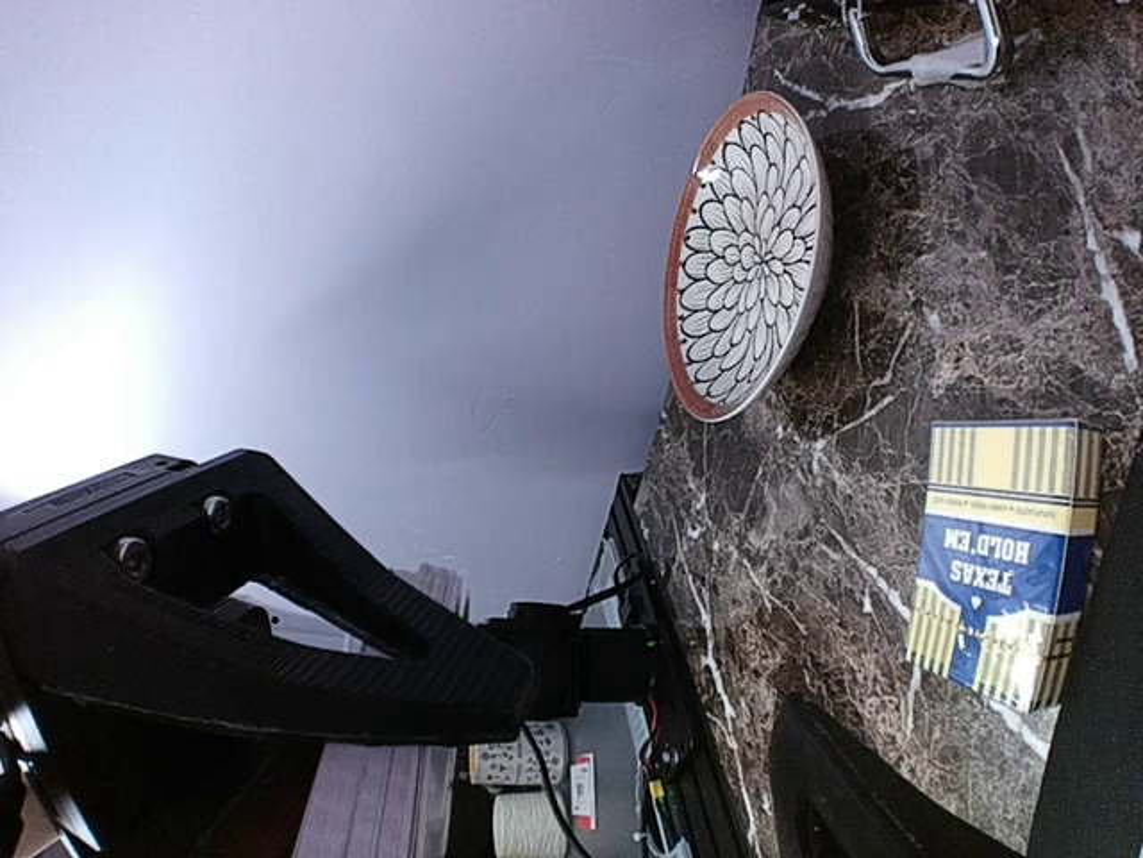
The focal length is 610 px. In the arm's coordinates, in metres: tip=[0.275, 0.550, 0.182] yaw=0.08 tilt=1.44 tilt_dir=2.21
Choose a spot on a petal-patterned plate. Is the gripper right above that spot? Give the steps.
Petal-patterned plate: at (747, 267)
Spot straight below the gripper: (1095, 665)
Gap right in the picture ≈ -0.125 m
Gap up in the picture ≈ 0.282 m
Picture right, in the arm's axes = (cos(yaw), sin(yaw)) = (cos(0.08), sin(0.08)) = (0.997, 0.080)
Picture up, in the arm's axes = (-sin(yaw), cos(yaw)) = (-0.080, 0.997)
Move = gap right × picture right + gap up × picture up = -0.125 × (0.997, 0.080) + 0.282 × (-0.080, 0.997) = (-0.147, 0.271) m
Goal = tip + move = (0.275, 0.550) + (-0.147, 0.271) = (0.128, 0.821) m
Distance to move = √((-0.147)² + 0.271²) = 0.308 m
Lined up (within 0.02 m)? 0.308 ≥ 0.02, so no
